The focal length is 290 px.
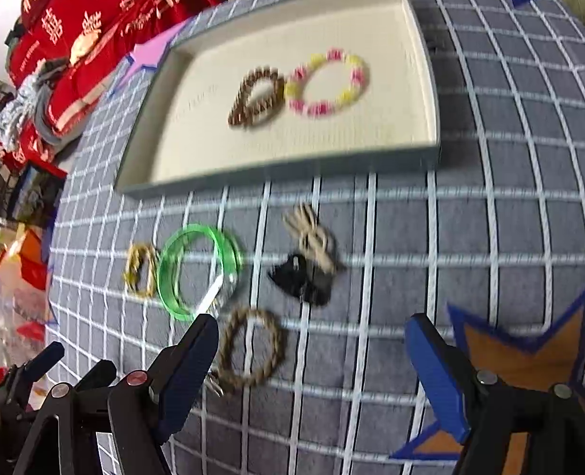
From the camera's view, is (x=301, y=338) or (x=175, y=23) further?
(x=175, y=23)

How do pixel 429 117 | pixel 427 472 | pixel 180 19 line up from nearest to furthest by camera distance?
pixel 427 472
pixel 429 117
pixel 180 19

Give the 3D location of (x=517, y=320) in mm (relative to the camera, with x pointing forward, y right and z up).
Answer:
(131, 132, -49)

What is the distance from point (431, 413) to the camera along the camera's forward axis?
0.139 metres

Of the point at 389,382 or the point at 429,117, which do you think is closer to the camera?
the point at 389,382

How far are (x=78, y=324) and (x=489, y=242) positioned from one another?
445 millimetres

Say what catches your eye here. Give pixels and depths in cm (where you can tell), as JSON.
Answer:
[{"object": "tan rope ring", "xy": [249, 353]}, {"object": "green bangle", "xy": [196, 272]}, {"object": "shallow cream tray", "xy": [423, 74]}, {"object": "brown bead bracelet", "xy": [257, 97]}, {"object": "desk", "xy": [533, 212], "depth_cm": 14.0}, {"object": "yellow cord bracelet", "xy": [141, 270]}]

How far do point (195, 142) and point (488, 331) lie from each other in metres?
0.286

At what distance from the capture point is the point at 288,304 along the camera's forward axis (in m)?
0.192

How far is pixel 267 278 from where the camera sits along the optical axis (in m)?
0.202

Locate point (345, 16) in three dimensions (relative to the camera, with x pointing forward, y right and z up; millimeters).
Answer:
(238, 51, 228)

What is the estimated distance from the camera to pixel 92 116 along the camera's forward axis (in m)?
0.435

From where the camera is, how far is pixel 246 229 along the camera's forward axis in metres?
0.219

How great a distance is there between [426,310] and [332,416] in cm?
9.0

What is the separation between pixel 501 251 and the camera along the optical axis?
0.145m

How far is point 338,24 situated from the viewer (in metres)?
0.238

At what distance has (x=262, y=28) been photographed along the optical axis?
0.906 ft

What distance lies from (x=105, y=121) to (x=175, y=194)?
29.5cm
